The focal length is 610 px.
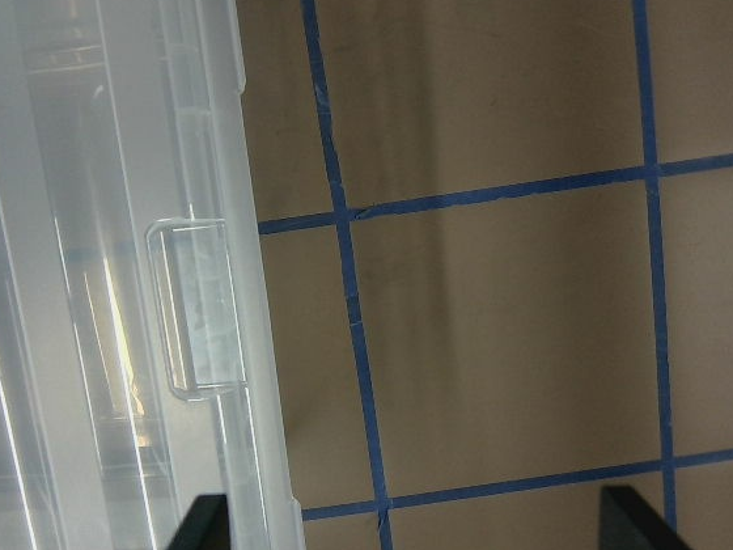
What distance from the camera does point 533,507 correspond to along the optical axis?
499mm

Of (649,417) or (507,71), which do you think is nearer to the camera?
(507,71)

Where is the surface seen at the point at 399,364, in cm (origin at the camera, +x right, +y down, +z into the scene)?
(2.6, 7.0, 47.7)

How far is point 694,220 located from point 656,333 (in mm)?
91

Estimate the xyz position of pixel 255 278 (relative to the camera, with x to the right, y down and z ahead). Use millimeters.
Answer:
(-54, 2, 300)

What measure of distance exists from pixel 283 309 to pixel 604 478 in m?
0.295

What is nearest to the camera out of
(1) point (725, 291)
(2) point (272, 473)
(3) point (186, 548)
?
(3) point (186, 548)

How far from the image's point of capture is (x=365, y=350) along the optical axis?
0.474m

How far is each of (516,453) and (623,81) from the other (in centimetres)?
29.7

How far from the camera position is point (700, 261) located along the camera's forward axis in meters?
0.470

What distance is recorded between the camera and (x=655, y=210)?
0.464 m

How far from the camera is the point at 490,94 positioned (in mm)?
448

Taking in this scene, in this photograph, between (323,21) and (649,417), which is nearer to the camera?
(323,21)

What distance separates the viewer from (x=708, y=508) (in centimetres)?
50.3

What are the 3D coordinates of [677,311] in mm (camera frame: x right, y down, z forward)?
(243, 28, 476)

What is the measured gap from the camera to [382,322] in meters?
0.472

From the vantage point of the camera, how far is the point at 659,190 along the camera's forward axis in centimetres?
46.2

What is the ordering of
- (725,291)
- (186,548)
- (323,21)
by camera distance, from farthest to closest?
(725,291), (323,21), (186,548)

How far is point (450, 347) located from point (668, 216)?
0.633 feet

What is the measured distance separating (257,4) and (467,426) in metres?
0.355

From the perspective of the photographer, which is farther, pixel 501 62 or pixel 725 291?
pixel 725 291

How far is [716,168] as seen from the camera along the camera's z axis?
0.460 metres

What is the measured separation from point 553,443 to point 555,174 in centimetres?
21.4
